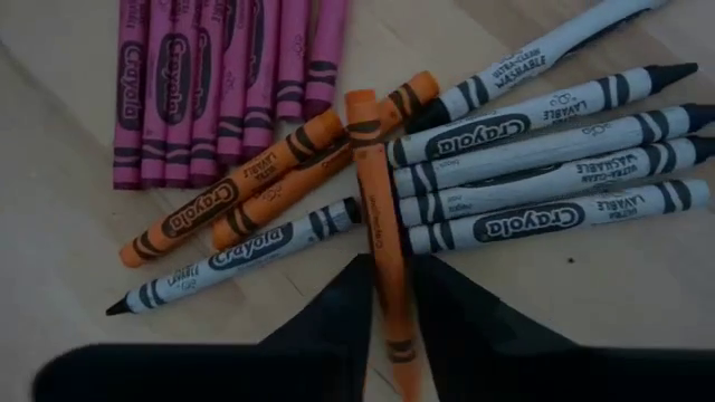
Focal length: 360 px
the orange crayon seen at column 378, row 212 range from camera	0.10 metres
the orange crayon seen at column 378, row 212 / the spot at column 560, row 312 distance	0.06 metres
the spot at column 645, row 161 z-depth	0.09 metres
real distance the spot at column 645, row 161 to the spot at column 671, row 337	0.05 metres
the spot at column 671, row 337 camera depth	0.10 metres
